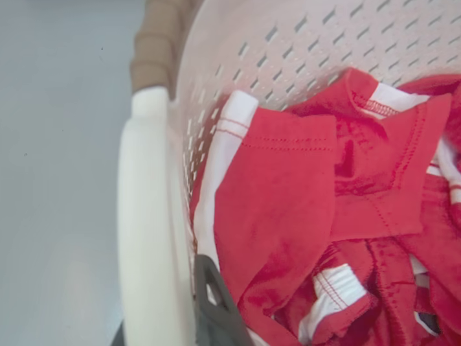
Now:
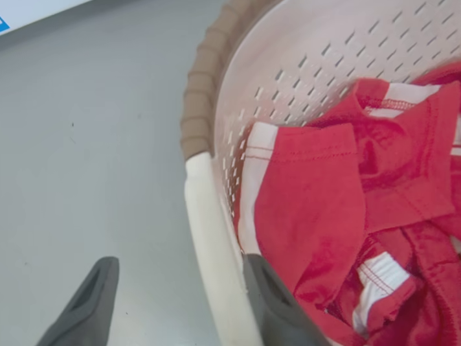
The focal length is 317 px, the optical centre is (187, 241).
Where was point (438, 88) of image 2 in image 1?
[426, 98]
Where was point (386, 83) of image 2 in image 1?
[375, 81]
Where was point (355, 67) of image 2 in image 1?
[352, 52]
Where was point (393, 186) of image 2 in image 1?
[366, 195]
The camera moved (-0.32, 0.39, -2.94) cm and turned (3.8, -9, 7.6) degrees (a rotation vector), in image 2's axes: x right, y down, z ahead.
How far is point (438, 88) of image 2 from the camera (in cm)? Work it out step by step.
Same point in image 1: (426, 98)
Lens distortion: too large to triangulate
Depth ≈ 18.0 cm
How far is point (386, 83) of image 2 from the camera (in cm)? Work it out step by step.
Same point in image 1: (375, 81)
Lens distortion: too large to triangulate
Depth ≈ 18.4 cm
